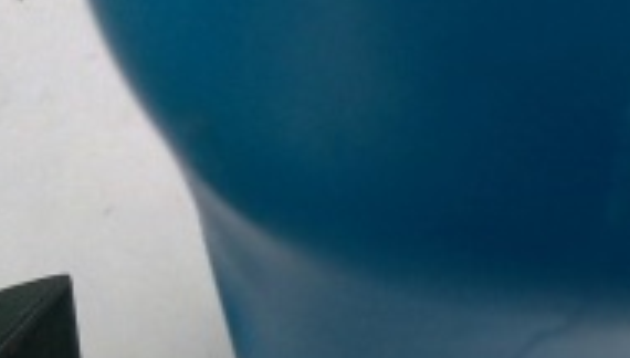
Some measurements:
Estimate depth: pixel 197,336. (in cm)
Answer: 19 cm.
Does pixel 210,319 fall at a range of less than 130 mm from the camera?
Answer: no
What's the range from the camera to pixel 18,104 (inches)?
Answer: Roughly 10 in.
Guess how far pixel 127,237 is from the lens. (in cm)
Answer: About 21 cm from the camera.
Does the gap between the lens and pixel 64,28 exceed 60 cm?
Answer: no
